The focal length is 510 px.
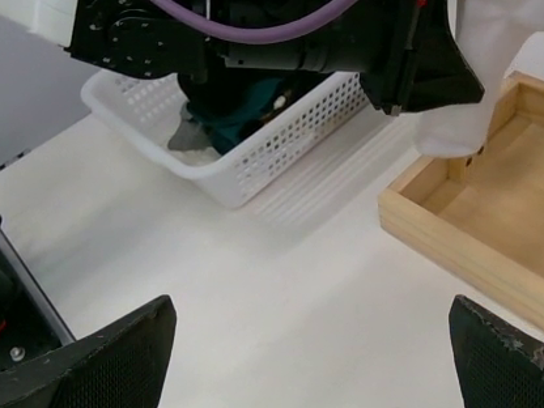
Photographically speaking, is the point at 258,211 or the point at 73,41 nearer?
the point at 73,41

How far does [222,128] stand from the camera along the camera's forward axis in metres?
0.613

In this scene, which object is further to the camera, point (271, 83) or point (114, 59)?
point (271, 83)

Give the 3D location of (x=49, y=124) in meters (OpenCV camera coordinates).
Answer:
(-0.345, -0.122, 0.841)

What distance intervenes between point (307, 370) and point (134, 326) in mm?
351

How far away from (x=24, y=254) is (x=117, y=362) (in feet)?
1.904

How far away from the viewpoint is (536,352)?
0.094 metres

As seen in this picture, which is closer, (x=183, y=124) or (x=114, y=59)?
(x=114, y=59)

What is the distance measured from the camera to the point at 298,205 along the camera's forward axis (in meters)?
0.574

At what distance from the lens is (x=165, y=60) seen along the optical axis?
1.069 ft

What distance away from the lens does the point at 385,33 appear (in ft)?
1.115

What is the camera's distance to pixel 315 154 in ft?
2.038

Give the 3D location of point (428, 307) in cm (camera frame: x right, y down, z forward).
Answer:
(14.3, 9.5, 45.4)

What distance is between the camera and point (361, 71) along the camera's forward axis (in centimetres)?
36.2

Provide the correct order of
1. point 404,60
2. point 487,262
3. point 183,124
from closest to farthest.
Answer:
point 404,60, point 487,262, point 183,124

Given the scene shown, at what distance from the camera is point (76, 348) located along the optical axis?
10.5 cm

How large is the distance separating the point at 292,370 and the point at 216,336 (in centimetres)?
8.5

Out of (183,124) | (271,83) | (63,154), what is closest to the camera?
(271,83)

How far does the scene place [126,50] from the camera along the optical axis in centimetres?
32.1

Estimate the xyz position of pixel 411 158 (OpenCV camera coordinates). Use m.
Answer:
(0.160, -0.052, 0.580)

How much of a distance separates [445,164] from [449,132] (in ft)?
0.351

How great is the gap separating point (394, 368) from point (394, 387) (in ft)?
0.057

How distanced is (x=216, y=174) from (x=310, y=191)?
0.430 ft
